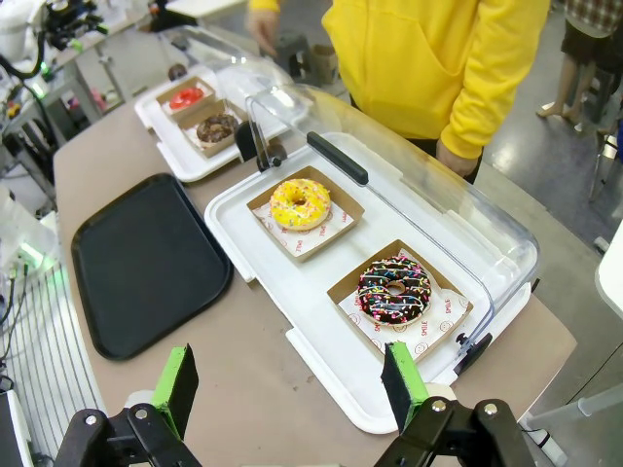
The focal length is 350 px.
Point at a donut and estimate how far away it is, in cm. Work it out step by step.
Location: (399, 274)
Endpoints: (357, 290), (430, 290)
Size in the image = 430 − 357 = 73 px
Real size ≈ 9.2 cm
Depth = focal length × real size ÷ size in the image = 350 × 9.2 ÷ 73 = 44.1 cm
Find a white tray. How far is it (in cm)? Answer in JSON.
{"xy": [347, 365], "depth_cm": 41.4}
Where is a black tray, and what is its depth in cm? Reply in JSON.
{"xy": [150, 265], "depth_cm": 55.3}
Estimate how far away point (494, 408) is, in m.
0.09
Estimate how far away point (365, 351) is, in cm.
42.1
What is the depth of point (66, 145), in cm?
87.5
